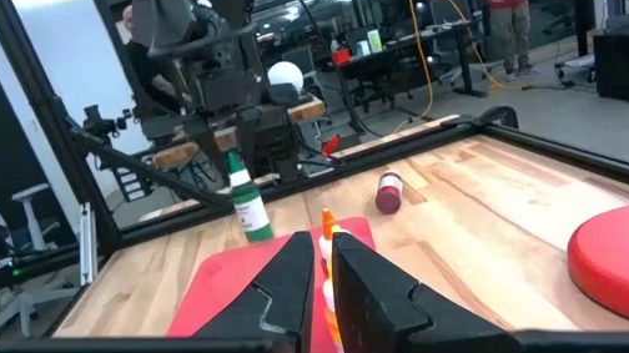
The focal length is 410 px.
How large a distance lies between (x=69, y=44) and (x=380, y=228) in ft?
11.955

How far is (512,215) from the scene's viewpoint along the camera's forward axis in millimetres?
479

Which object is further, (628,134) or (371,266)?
(628,134)

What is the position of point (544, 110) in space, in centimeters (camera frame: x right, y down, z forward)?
(194.1, -55.9, 354.9)

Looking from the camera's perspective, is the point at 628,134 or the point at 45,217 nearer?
the point at 628,134

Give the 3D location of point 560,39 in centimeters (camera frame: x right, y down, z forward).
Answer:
(278.1, -155.2, 476.5)

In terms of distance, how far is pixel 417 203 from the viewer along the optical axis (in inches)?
22.74

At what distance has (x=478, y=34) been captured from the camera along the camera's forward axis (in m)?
4.752

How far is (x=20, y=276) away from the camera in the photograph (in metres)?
0.747

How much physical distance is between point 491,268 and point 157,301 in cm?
40.5

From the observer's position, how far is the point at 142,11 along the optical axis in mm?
385

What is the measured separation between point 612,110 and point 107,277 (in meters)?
3.573

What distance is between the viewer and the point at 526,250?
0.411 metres

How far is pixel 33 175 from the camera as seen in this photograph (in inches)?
115.93

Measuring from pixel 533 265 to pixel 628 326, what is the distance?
0.310ft

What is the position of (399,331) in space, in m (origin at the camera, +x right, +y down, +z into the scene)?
(0.013, 0.024, 0.063)

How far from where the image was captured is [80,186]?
0.704 metres

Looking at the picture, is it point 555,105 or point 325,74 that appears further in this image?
point 325,74

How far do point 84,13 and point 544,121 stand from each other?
151.10 inches

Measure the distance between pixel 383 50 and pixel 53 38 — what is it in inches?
121.98

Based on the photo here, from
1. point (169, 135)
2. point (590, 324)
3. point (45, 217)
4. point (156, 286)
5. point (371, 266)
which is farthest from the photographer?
point (45, 217)

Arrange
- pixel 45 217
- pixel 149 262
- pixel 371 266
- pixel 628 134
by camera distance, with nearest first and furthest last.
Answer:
pixel 371 266 < pixel 149 262 < pixel 628 134 < pixel 45 217

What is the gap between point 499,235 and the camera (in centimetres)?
44.8
